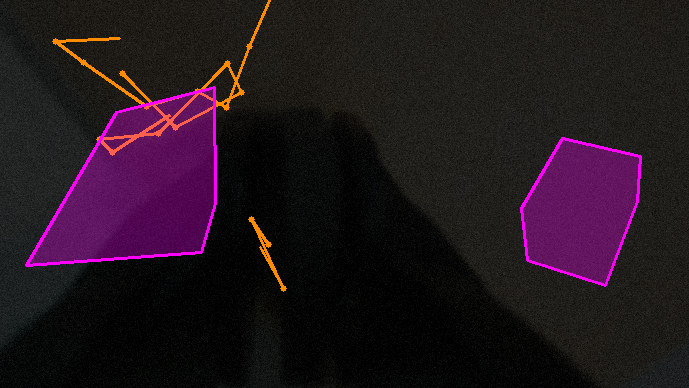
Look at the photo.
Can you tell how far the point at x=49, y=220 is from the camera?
About 11.8 centimetres

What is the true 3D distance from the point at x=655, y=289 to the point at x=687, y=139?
About 3.3 centimetres

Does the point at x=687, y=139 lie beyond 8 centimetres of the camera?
Yes

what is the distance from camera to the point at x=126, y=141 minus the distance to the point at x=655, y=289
About -2.4 centimetres

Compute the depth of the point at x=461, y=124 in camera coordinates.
About 13.8 centimetres

